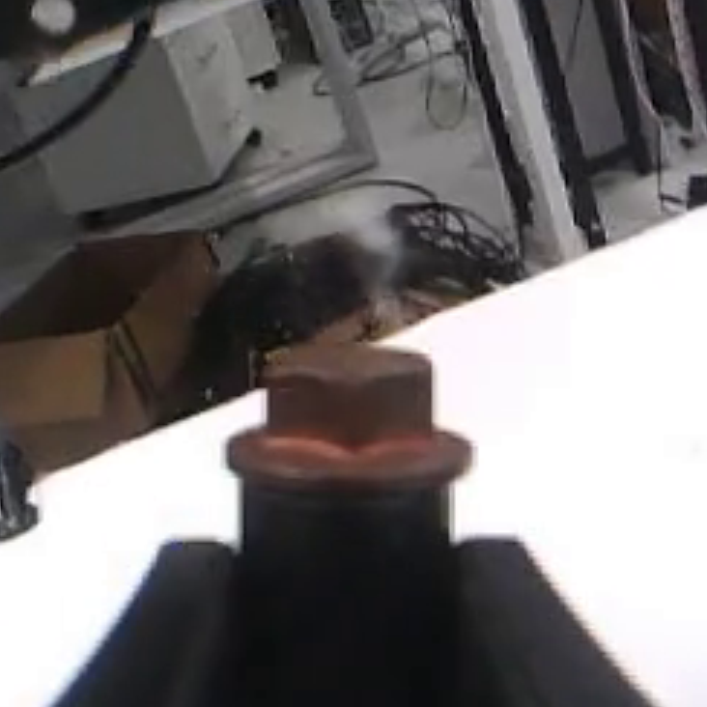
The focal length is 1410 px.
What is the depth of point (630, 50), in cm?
236.9
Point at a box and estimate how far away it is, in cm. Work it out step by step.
Location: (79, 363)
Edge pixels: (6, 430), (213, 252)
Size in the image = √((213 - 6)² + (430 - 252)²) = 273 px
Physical size ≈ 40.9 cm
Distance from the camera = focal length × physical size / size in the image = 1410 × 40.9 / 273 = 211.2 cm
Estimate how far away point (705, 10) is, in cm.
218.4
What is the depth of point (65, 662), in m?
0.566
